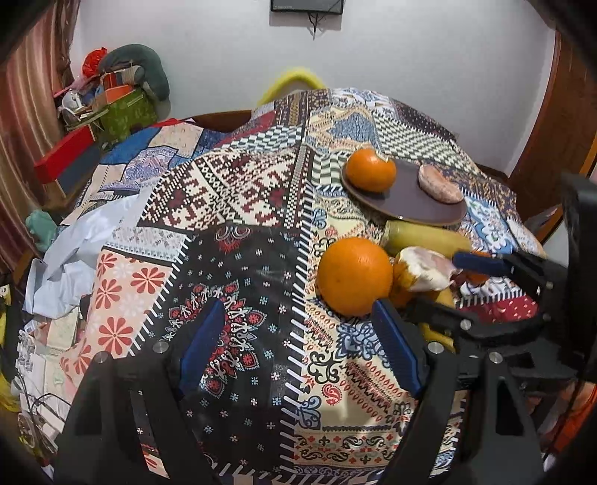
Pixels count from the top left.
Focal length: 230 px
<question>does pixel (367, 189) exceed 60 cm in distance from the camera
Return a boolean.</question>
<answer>False</answer>
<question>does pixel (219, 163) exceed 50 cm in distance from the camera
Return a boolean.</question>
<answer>False</answer>
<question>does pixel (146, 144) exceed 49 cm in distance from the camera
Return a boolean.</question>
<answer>True</answer>
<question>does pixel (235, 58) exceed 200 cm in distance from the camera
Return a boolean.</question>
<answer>False</answer>
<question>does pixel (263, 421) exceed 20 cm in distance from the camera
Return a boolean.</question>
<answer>False</answer>
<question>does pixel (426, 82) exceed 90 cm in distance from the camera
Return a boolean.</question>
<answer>True</answer>
